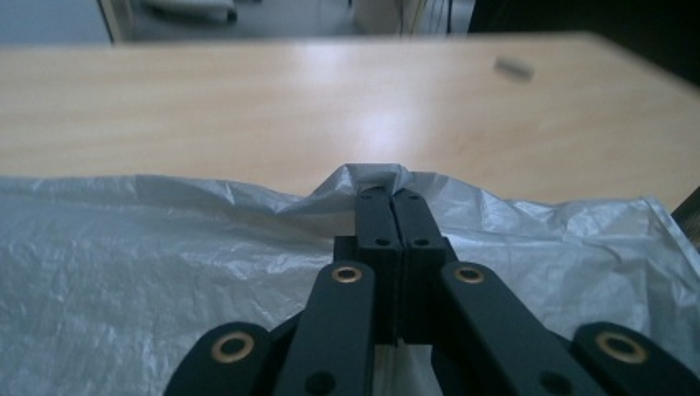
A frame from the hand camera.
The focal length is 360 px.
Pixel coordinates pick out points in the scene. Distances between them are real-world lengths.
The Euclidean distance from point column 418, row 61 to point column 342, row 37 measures one thousand five hundred ninety-one millimetres.
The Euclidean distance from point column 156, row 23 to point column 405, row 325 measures one thousand nine hundred sixty-four millimetres.
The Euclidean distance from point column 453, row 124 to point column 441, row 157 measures fifty-two millimetres.
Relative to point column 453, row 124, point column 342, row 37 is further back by one thousand five hundred fourteen millimetres.
